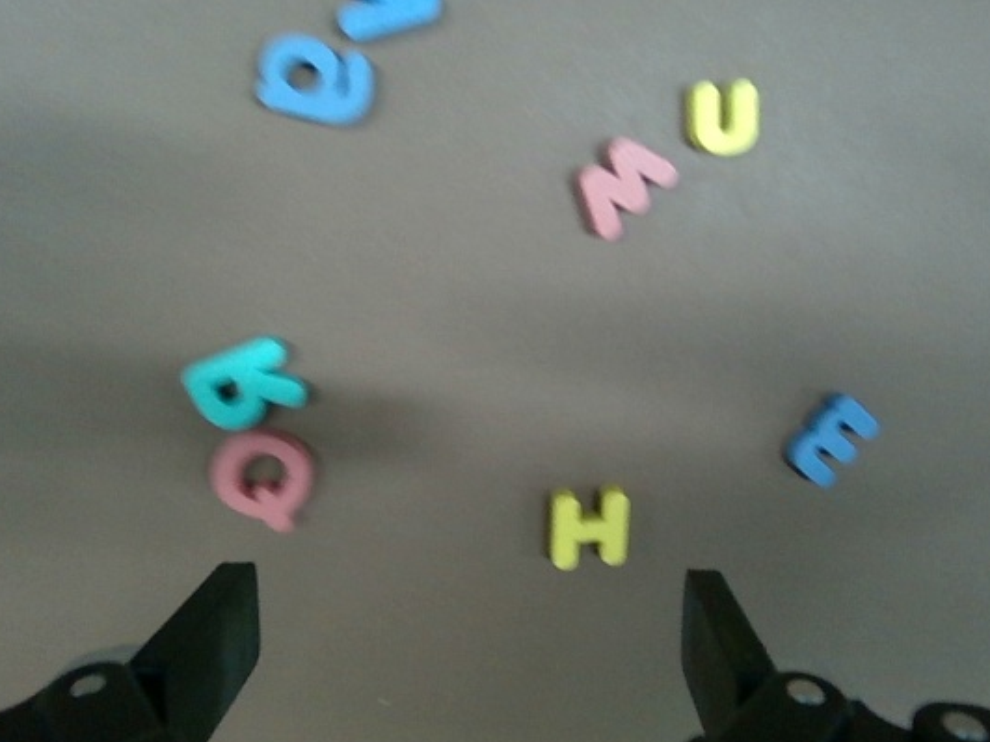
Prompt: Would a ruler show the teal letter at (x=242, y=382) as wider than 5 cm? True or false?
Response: false

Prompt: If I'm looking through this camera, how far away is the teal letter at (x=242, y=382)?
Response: Approximately 24.5 cm.

